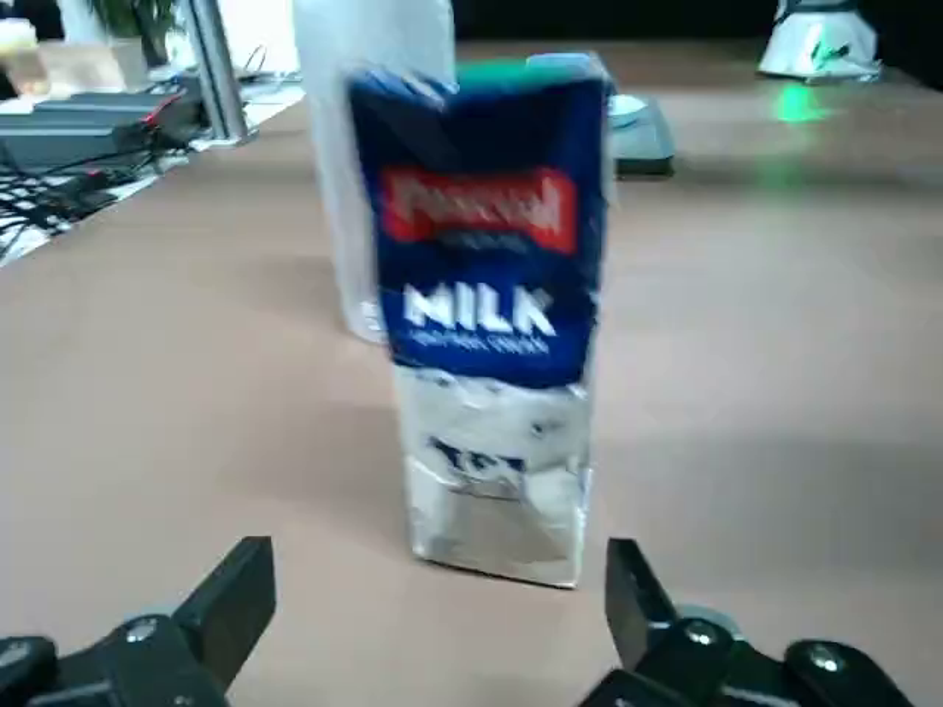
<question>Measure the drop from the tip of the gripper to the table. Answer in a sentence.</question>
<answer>I'd estimate 9.3 cm.</answer>
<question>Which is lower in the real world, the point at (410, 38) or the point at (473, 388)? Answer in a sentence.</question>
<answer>It's the point at (473, 388).</answer>
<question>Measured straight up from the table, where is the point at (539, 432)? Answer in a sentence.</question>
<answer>Its height is 8.6 cm.</answer>
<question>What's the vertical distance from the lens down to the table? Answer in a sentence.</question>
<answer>The camera is at 22.5 cm.</answer>
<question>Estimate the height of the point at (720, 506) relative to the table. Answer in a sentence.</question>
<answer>It's 0.0 cm up.</answer>
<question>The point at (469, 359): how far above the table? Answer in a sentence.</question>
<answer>It's 11.4 cm up.</answer>
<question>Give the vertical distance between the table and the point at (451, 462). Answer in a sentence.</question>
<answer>Its height is 6.6 cm.</answer>
